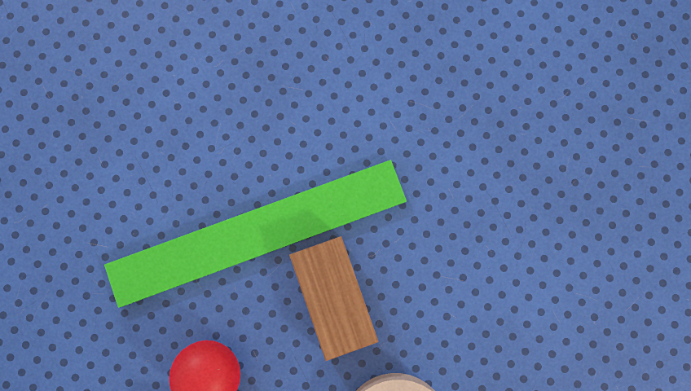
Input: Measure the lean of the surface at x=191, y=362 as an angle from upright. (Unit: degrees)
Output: 54
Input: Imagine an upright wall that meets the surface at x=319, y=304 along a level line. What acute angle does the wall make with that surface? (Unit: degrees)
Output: 90
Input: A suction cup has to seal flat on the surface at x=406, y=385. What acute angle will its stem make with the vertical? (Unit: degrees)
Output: 1
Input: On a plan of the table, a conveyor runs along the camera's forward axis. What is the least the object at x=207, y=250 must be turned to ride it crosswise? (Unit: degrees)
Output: 20
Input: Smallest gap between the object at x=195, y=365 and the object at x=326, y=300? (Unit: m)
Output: 0.048
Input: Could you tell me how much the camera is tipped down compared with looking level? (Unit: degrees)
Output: 84
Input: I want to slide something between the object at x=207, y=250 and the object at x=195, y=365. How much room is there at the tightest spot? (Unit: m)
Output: 0.037
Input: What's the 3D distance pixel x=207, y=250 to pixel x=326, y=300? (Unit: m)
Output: 0.081
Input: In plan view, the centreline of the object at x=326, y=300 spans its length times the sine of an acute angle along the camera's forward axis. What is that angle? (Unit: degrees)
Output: 71
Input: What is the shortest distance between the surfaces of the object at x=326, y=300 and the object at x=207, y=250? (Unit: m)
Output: 0.006
